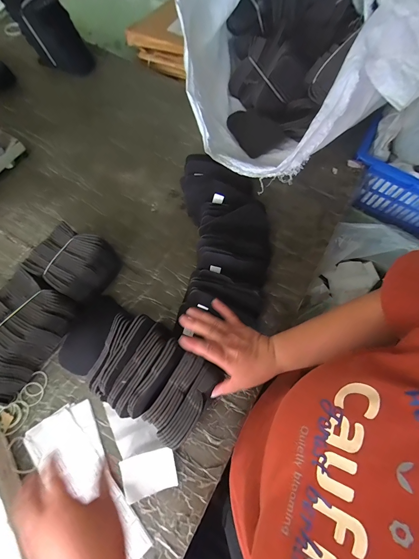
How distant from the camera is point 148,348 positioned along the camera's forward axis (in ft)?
1.49

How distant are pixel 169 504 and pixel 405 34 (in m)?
0.87

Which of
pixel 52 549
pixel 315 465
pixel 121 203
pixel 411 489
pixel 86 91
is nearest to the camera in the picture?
pixel 411 489

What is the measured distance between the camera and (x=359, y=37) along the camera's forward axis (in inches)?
18.47

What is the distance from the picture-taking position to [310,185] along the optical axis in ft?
2.23

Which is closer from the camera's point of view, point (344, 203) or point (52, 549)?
point (52, 549)

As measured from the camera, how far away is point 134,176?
0.67 m

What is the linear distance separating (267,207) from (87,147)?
0.48 meters

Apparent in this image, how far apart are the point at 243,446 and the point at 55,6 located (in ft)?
3.37

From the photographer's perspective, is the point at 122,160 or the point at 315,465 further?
the point at 122,160

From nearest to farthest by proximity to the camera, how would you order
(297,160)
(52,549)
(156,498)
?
(52,549)
(156,498)
(297,160)

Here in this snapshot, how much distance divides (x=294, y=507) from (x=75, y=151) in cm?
80.6

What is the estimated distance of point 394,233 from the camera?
0.68m

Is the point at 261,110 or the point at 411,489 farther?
the point at 261,110

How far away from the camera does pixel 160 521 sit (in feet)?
1.43

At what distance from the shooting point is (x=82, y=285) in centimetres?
50.6

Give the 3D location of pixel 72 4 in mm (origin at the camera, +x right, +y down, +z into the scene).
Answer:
(-506, -1018, 1008)

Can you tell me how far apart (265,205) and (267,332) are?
11.17 inches

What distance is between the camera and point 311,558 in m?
0.18

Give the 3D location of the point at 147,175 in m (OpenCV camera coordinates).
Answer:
(-0.152, -0.256, 0.671)

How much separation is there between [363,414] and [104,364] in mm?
380

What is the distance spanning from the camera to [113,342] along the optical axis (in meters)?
0.46

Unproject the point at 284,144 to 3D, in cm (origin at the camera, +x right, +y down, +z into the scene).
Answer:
(19.0, -34.2, 68.8)
